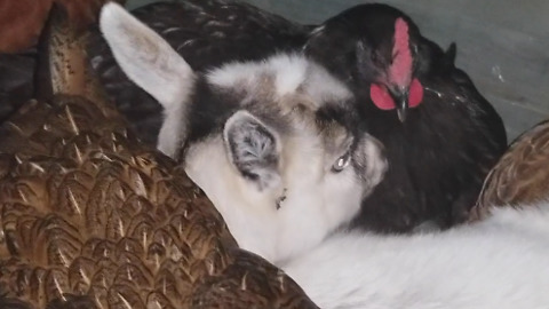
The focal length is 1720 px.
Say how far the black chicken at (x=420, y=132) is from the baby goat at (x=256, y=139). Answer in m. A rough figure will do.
0.15 meters
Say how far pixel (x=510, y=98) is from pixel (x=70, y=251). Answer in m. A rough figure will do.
0.38 meters
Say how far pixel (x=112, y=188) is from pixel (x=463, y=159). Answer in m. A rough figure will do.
0.29 meters
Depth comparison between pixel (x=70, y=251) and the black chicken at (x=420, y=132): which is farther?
The black chicken at (x=420, y=132)
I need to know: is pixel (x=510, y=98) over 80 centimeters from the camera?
Yes
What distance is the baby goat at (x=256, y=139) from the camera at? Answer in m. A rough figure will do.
0.98 meters
